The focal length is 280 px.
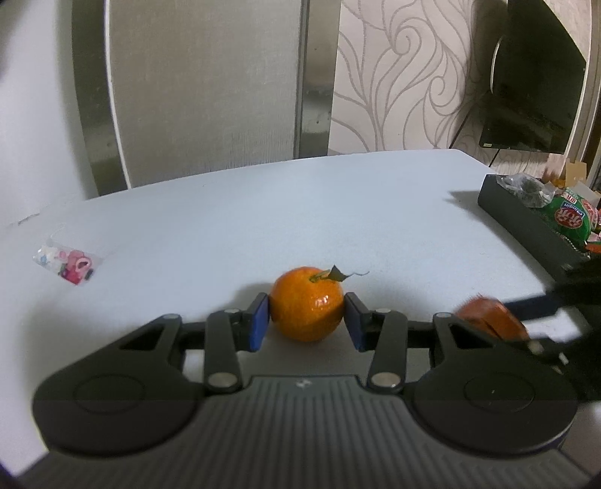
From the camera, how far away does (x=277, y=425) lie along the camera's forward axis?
0.044 m

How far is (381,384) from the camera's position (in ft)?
0.186

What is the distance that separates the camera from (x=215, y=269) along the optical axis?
0.204m

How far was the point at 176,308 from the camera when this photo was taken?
171mm

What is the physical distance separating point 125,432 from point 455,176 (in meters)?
0.468

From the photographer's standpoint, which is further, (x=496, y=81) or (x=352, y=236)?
(x=496, y=81)

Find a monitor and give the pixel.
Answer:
(533, 83)

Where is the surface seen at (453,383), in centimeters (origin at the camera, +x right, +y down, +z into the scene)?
(3.4, 3.5, 5.1)

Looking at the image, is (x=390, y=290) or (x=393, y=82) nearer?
(x=390, y=290)

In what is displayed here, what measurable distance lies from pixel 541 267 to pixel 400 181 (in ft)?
0.695

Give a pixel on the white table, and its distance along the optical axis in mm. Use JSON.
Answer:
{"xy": [263, 211], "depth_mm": 273}

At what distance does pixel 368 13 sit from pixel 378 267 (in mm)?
467

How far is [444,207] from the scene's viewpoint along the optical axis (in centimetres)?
30.6

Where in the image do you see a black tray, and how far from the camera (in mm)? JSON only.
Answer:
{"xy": [526, 230], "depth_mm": 248}

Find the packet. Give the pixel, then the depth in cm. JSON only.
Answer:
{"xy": [488, 320], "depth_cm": 13.8}

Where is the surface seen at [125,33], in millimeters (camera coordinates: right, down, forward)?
(-238, -263, 240)

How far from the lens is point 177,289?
0.185 m

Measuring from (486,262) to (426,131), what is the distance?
48.4 cm

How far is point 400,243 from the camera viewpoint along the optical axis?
9.66 inches

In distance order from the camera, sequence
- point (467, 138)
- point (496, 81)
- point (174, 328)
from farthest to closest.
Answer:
1. point (467, 138)
2. point (496, 81)
3. point (174, 328)

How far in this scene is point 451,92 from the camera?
0.563 m

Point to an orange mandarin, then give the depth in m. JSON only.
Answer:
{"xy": [306, 309], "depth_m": 0.133}
